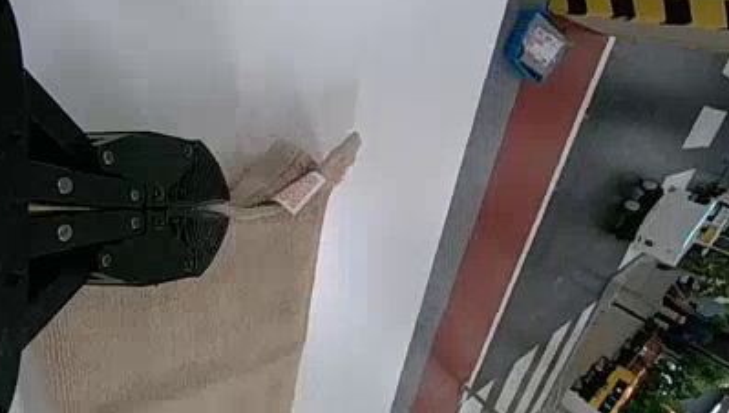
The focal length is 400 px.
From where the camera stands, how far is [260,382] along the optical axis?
345 mm

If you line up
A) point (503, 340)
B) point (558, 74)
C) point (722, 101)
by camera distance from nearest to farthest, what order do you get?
point (558, 74) < point (503, 340) < point (722, 101)

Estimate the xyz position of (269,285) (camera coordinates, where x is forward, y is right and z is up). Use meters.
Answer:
(0.306, -0.074, -0.062)

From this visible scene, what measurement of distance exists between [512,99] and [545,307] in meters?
2.785

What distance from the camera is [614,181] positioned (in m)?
3.746

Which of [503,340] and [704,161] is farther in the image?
[704,161]

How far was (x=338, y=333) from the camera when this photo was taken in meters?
0.392

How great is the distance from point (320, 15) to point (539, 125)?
7.604 ft

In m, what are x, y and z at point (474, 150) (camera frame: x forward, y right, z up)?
(1.932, 0.532, 0.271)

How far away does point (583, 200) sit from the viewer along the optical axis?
11.025 ft

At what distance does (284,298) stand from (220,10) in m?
0.213

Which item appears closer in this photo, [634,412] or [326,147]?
[326,147]

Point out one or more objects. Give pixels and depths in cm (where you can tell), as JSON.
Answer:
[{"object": "towel", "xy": [220, 329]}, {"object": "white label", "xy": [300, 192], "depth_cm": 27.3}]

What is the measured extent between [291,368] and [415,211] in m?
0.188

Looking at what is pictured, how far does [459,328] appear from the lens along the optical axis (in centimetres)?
282.2

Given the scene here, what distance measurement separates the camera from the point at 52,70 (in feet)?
0.549

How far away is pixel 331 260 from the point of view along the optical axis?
1.112 feet

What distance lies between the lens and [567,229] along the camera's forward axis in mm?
3418
